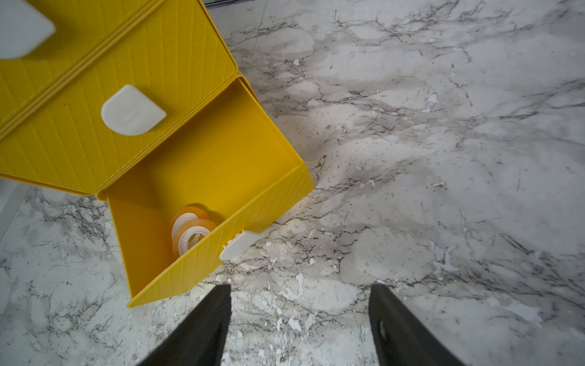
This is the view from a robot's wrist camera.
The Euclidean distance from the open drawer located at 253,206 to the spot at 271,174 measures 77 mm.
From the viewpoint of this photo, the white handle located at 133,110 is 161 mm away.
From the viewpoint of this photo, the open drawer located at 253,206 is 170 mm away.
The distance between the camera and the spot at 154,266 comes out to 208 mm.
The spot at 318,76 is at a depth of 273 mm.
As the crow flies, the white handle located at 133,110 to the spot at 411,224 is 254 mm.
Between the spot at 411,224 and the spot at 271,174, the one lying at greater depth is the spot at 271,174.
